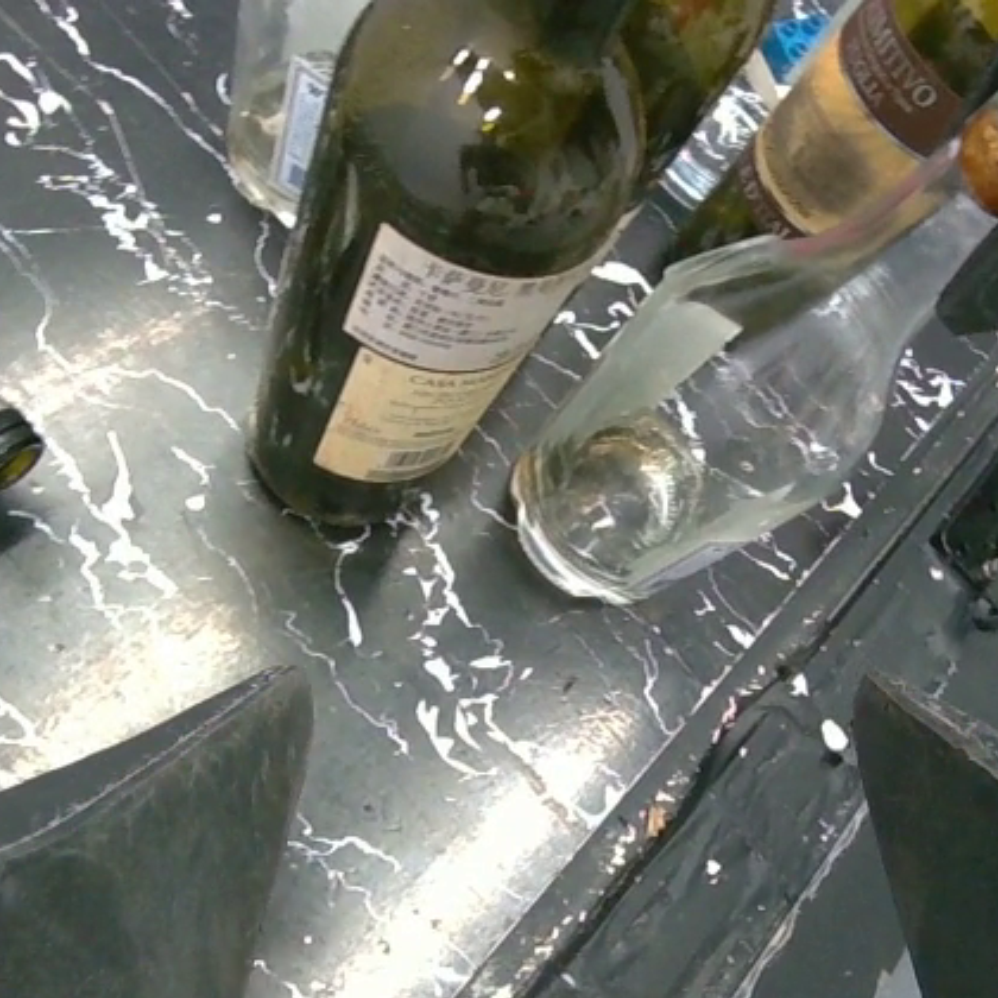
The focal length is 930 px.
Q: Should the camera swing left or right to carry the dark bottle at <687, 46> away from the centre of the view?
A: left
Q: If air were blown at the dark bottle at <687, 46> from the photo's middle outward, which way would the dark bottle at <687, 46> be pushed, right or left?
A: right
